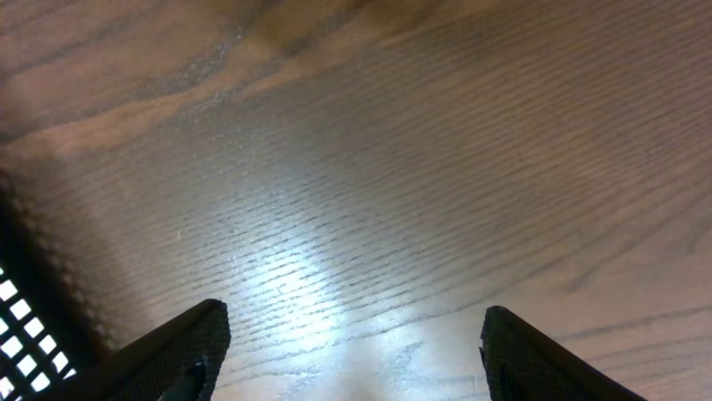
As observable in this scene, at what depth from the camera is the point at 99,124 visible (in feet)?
0.606

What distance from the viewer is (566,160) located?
0.203m

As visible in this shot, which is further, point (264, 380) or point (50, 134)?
point (264, 380)

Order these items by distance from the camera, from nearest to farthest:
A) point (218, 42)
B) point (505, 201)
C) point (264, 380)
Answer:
point (218, 42), point (505, 201), point (264, 380)

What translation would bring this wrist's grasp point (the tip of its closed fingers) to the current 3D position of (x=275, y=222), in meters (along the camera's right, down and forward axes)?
(-0.044, -0.022, 0.111)

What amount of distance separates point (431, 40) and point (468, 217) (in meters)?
0.099

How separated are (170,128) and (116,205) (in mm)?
55

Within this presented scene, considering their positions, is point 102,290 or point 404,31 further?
point 102,290

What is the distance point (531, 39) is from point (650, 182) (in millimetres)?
113

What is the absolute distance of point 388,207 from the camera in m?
0.206

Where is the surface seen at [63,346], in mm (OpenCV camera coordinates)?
(-169, 86, 209)

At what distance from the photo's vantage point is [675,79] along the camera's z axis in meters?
0.191

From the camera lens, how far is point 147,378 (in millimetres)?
61

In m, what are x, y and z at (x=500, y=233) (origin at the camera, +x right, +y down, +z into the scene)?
(0.088, 0.020, 0.215)

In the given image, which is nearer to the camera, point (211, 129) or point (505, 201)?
point (211, 129)

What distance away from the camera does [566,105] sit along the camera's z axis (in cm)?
19.3

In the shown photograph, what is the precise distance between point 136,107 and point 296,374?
0.619 ft

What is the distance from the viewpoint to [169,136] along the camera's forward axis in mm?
188

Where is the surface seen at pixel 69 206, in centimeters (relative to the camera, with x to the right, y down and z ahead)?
(-15.6, 0.4, 19.7)

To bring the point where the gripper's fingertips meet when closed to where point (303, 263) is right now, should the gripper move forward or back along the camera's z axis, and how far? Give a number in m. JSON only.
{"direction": "forward", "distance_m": 0.120}

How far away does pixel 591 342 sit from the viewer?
0.244 metres

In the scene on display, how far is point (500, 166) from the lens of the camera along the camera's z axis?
0.662 feet

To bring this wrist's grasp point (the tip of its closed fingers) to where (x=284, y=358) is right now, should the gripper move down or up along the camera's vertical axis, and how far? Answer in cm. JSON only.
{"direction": "down", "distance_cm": 6.9}

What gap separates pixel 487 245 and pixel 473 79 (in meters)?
0.097

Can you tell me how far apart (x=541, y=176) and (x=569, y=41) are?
0.071 meters

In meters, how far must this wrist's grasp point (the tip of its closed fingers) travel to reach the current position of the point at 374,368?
0.167

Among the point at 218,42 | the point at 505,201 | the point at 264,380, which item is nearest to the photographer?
the point at 218,42
